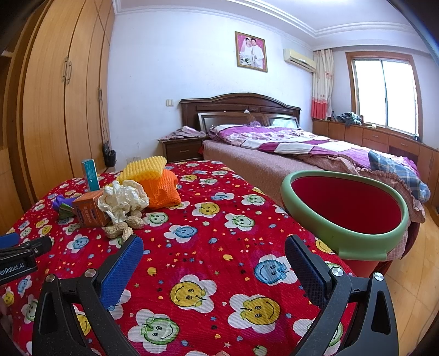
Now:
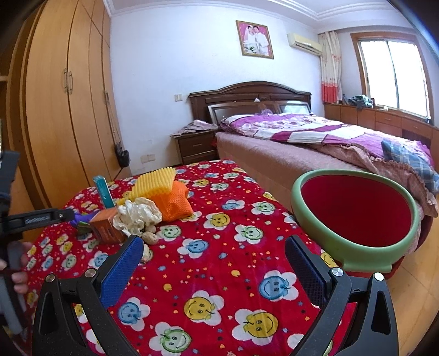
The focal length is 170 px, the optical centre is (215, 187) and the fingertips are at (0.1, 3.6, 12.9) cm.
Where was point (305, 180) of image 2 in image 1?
[295, 178]
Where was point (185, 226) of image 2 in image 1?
[173, 213]
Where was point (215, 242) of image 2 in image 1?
[204, 228]
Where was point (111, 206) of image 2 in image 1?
[97, 189]
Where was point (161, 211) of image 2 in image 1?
[149, 196]
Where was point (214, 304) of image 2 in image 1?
[205, 289]
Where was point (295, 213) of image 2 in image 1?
[286, 205]
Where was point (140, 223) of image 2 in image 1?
[126, 206]
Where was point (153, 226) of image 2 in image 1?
[139, 211]
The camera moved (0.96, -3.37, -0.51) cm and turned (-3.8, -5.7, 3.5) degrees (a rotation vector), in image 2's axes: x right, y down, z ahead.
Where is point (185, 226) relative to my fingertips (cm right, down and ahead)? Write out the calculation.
In image 1: (173, 213)
Lens distortion: small
Corrected for the turn = (173, 213) rotated by (3.8, 5.7, -3.5) degrees = (192, 203)
Disparity in y = 203 - 226 = -23 px
Pixels from centre = 203 - 187 = 16 px
Depth = (focal length × move down - pixels from centre × move ahead) / disparity = (170 × (-3.37) - 16 × (-0.51)) / (-23) = (-572.9 - (-8.16)) / (-23) = -564.74 / (-23) = 24.6 cm
Right of the camera ≈ -4.5 cm
Down from the camera ≈ 5.8 cm
From the fingertips = (right, down, depth) - fingertips = (-4.5, 5.8, 24.6) - (0.1, 3.6, 12.9) = (-4.6, 2.2, 11.7) cm
Between the fingers? no
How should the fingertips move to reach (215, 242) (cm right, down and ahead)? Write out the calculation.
In image 1: (204, 228)
Lens distortion: small
Corrected for the turn = (204, 228) rotated by (3.8, 5.7, -3.5) degrees = (223, 216)
Disparity in y = 216 - 242 = -26 px
Pixels from centre = 216 - 187 = 29 px
Depth = (focal length × move down - pixels from centre × move ahead) / disparity = (170 × (-3.37) - 29 × (-0.51)) / (-26) = (-572.9 - (-14.79)) / (-26) = -558.11 / (-26) = 21.5 cm
Right of the camera ≈ -0.1 cm
Down from the camera ≈ 7.2 cm
From the fingertips = (right, down, depth) - fingertips = (-0.1, 7.2, 21.5) - (0.1, 3.6, 12.9) = (-0.2, 3.6, 8.6) cm
Between the fingers? no
